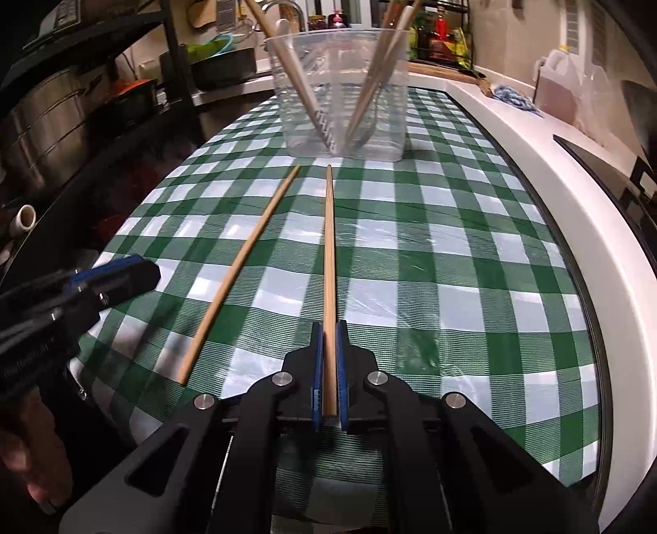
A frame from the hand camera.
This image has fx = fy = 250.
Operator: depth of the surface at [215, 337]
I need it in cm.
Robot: Roughly 14.1 cm.
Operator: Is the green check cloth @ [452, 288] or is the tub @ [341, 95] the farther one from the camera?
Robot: The tub.
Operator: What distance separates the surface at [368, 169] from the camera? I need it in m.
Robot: Roughly 0.254 m.
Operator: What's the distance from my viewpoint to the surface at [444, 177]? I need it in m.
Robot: Roughly 0.237 m.
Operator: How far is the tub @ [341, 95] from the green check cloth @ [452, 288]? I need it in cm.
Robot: Roughly 21.9 cm.
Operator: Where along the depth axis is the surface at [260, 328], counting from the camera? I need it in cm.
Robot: Roughly 14.4 cm.
